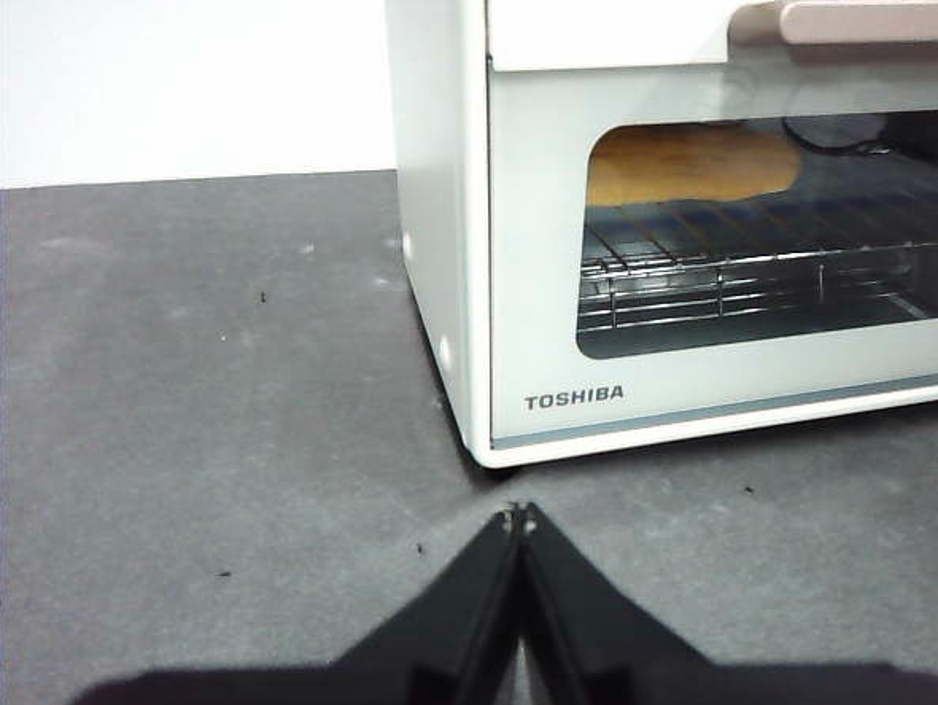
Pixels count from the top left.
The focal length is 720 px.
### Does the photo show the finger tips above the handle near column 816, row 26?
no

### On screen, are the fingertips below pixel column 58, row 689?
no

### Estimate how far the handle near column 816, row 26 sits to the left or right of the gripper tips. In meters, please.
0.079 meters to the right

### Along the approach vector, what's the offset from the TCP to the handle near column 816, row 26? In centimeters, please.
~11.2 centimeters

